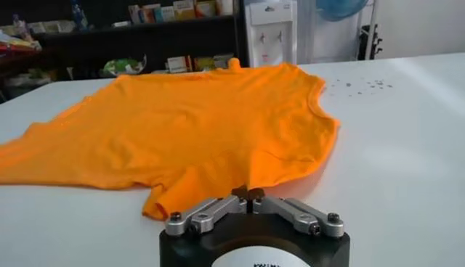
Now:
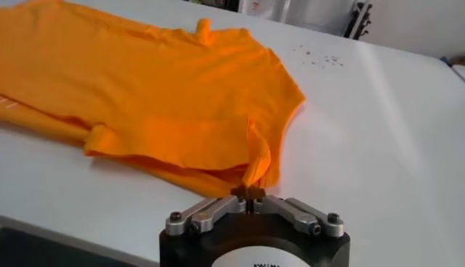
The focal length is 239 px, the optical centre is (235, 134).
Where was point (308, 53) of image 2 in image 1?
[347, 84]
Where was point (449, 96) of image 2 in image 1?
out of view
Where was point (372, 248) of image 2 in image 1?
out of view
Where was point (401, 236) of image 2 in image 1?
out of view
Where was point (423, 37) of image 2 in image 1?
[443, 37]
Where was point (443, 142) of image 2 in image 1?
out of view
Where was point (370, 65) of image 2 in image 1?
[420, 78]
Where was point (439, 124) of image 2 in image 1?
out of view
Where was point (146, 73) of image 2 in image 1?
[194, 148]
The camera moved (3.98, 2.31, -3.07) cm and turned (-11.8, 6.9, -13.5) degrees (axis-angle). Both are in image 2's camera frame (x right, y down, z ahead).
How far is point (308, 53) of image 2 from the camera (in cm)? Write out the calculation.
Match in image 1: (347, 84)
Lens distortion: small
Corrected for the turn = (347, 84) rotated by (11.8, -6.9, 13.5) degrees = (333, 59)
Disparity in x = 333 - 308 = 25 px
Pixels from centre = 333 - 235 = 98 px
Depth = (focal length × move right - pixels from centre × move ahead) / disparity = (239 × 3.98 - 98 × (-3.07)) / 25 = (951.22 - (-300.86)) / 25 = 1252.08 / 25 = 50.1 cm
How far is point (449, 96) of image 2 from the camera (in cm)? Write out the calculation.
Match in image 1: out of view, so can't triangulate
Depth by eye ≈ 44.6 cm
